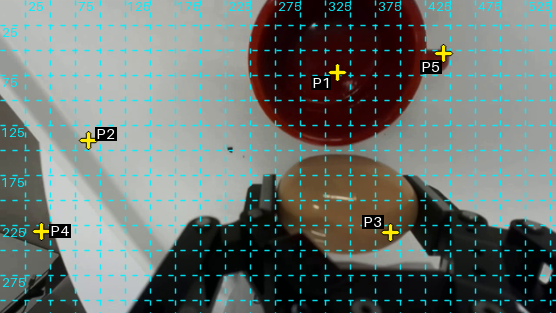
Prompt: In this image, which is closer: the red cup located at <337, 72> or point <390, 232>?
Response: Point <390, 232>

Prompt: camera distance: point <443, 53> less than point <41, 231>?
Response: Yes

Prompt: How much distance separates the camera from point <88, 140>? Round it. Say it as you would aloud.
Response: Thirty centimetres

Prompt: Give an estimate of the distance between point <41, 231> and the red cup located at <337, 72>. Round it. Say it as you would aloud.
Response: One hundred sixty-two centimetres

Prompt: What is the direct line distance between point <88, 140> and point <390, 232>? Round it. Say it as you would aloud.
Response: Twenty-eight centimetres

